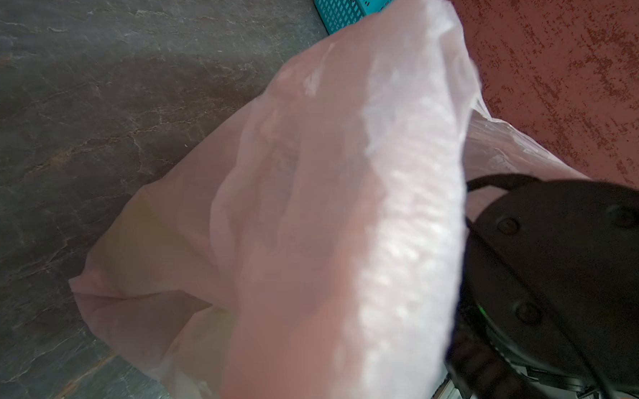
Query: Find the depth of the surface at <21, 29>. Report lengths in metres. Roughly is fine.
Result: Estimated at 0.23 m.
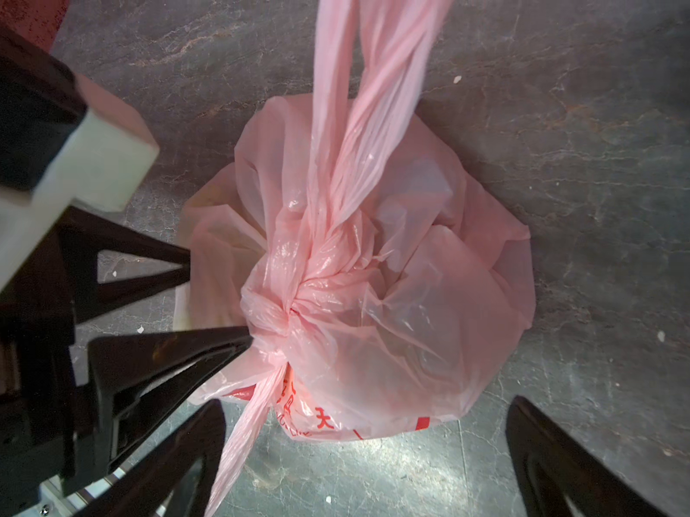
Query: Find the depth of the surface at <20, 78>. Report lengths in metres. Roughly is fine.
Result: Estimated at 0.07 m.
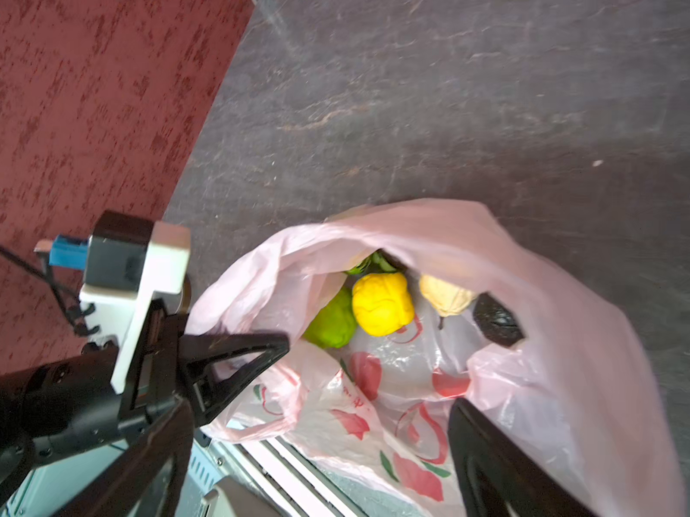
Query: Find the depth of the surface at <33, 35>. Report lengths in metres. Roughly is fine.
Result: Estimated at 0.39 m.
